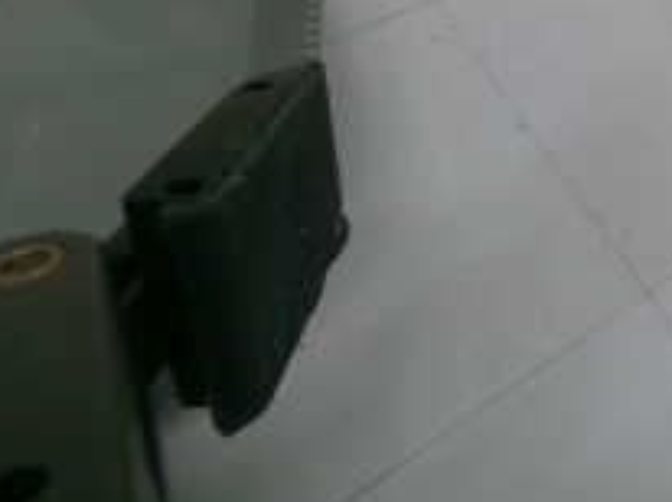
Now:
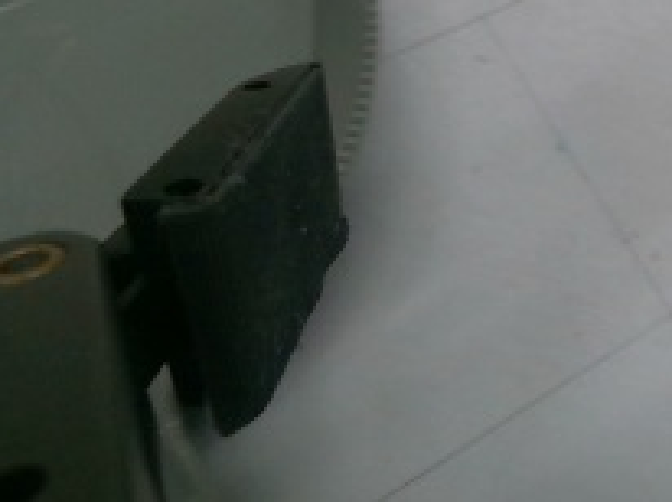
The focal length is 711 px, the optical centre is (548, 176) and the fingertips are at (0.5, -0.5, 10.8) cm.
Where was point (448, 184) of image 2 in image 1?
[404, 166]
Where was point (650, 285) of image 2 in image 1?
[623, 263]
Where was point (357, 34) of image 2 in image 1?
[300, 14]
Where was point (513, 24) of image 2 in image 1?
[467, 5]
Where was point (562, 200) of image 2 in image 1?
[525, 180]
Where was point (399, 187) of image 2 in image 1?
[351, 171]
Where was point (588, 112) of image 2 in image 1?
[549, 90]
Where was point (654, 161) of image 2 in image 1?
[619, 137]
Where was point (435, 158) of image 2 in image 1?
[389, 140]
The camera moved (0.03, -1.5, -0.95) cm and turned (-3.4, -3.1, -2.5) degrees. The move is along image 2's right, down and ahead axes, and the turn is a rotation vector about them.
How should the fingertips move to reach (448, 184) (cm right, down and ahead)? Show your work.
Same point in image 1: (404, 166)
Lens distortion: small
Corrected for the turn = (404, 166) rotated by (3.4, 3.1, 2.5) degrees = (445, 119)
Parallax in y = 119 - 184 = -65 px
Pixels from centre = 119 - 176 = -57 px
Depth = (focal length × move down - pixels from centre × move ahead) / parallax = (711 × (-1.5) - (-57) × (-0.95)) / (-65) = (-1066.5 - 54.15) / (-65) = -1120.65 / (-65) = 17.2 cm
Right of the camera = (x - centre x) × depth / focal length = (448 - 548) × 17.2 / 711 = -2.4 cm
Down from the camera = (y - centre y) × depth / focal length = (184 - 176) × 17.2 / 711 = 0.2 cm
Offset = (right, down, depth) - fingertips = (-2.4, 0.2, 17.2) - (0.5, -0.5, 10.8) = (-2.9, 0.7, 6.4) cm
If I closed now, would that point be between the fingertips? no
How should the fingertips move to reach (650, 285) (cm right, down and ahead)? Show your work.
Same point in image 1: (623, 263)
Lens distortion: small
Corrected for the turn = (623, 263) rotated by (3.4, 3.1, 2.5) degrees = (659, 225)
Parallax in y = 225 - 285 = -60 px
Pixels from centre = 225 - 176 = 49 px
Depth = (focal length × move down - pixels from centre × move ahead) / parallax = (711 × (-1.5) - 49 × (-0.95)) / (-60) = (-1066.5 - (-46.55)) / (-60) = -1019.95 / (-60) = 17.0 cm
Right of the camera = (x - centre x) × depth / focal length = (650 - 548) × 17.0 / 711 = 2.4 cm
Down from the camera = (y - centre y) × depth / focal length = (285 - 176) × 17.0 / 711 = 2.6 cm
Offset = (right, down, depth) - fingertips = (2.4, 2.6, 17.0) - (0.5, -0.5, 10.8) = (1.9, 3.1, 6.2) cm
If I closed now, would that point be between the fingertips? no
